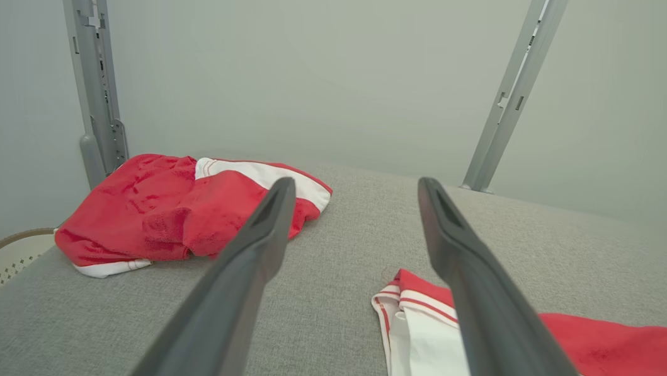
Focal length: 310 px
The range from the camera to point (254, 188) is 35.1 cm.
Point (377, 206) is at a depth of 42.0 cm.
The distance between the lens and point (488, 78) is 70.4 cm.
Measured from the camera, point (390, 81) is 73.1 cm away.
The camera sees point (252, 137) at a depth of 83.7 cm.
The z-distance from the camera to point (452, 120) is 76.1 cm.
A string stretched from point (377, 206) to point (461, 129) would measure 47.4 cm.
